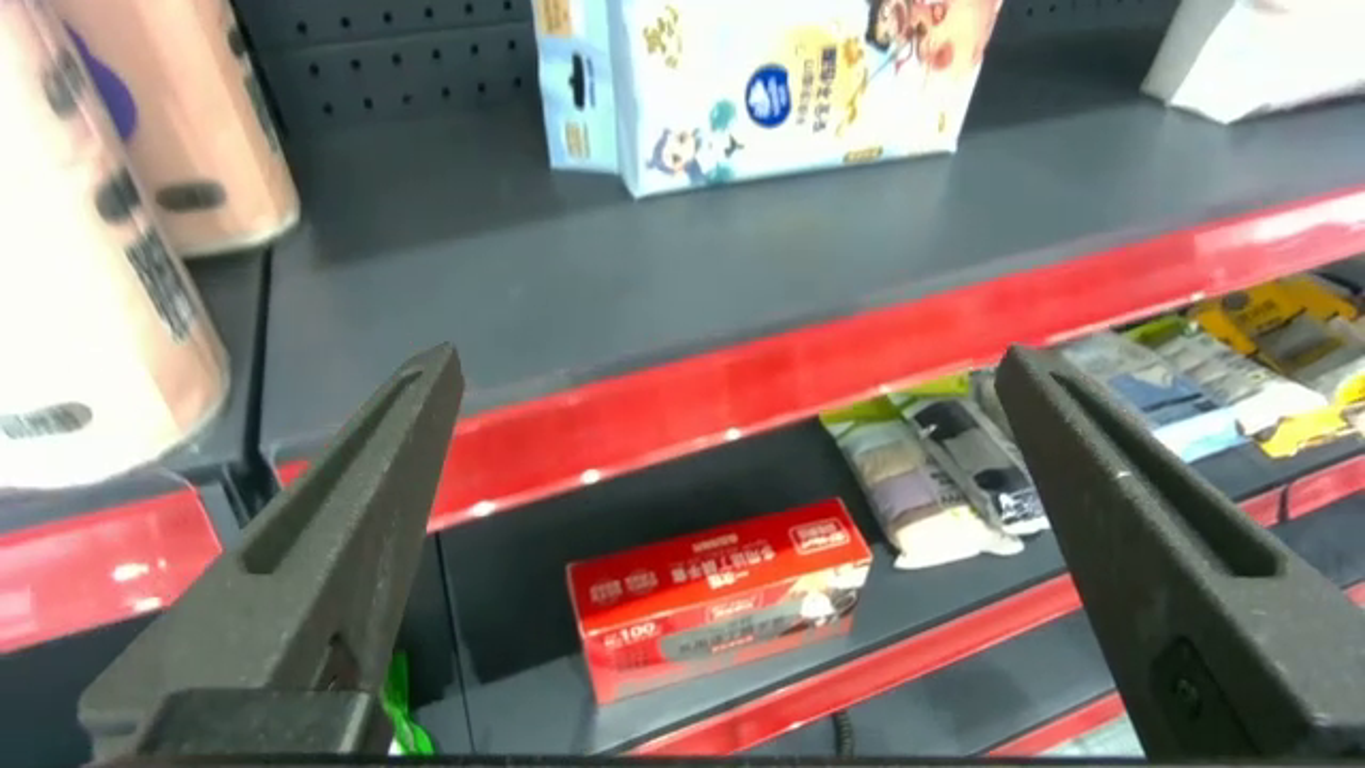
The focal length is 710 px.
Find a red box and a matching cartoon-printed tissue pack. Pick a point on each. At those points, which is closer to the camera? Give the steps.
Red box: at (704, 600), depth ~ 53.6 cm
Matching cartoon-printed tissue pack: at (704, 94), depth ~ 35.5 cm
Depths: 35.5 < 53.6
Answer: matching cartoon-printed tissue pack
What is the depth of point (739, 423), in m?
0.307
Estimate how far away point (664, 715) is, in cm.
59.5
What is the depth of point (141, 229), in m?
0.233
